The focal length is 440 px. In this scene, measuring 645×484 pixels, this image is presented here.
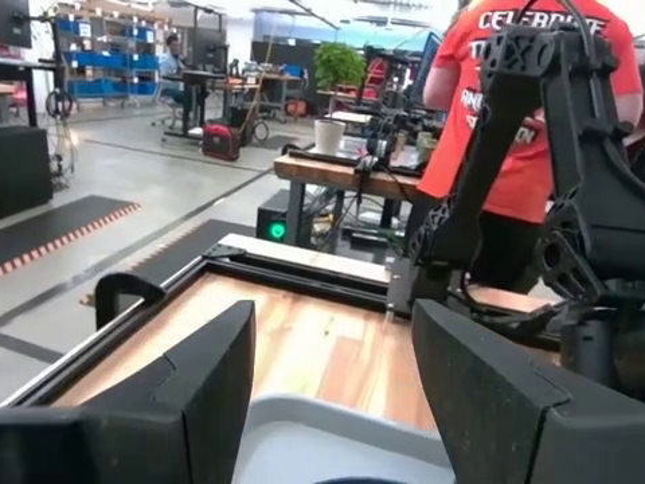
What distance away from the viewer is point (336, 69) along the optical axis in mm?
1832

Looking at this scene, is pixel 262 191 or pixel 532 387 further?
pixel 262 191

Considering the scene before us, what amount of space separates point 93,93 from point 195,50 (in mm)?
1363

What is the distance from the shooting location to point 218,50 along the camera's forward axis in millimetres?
5298

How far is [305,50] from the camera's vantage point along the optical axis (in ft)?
17.161

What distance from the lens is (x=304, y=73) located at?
5.335 metres

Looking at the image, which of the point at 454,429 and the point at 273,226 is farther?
the point at 273,226

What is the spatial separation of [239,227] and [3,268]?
1.494 meters

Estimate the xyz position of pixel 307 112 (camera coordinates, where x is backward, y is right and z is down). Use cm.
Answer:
(-553.5, -20.5, -164.6)

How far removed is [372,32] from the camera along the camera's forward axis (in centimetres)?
499.6

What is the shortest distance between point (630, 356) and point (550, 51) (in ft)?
0.878

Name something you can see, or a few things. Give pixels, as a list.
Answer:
- orange shirt [454, 135]

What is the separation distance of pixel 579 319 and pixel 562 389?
272 millimetres

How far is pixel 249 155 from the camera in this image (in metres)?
5.402

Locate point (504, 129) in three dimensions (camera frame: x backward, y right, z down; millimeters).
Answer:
(-501, 204, -126)

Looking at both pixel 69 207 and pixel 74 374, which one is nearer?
pixel 74 374

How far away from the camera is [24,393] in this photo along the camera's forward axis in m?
0.407

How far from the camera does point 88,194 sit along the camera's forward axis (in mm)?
3419
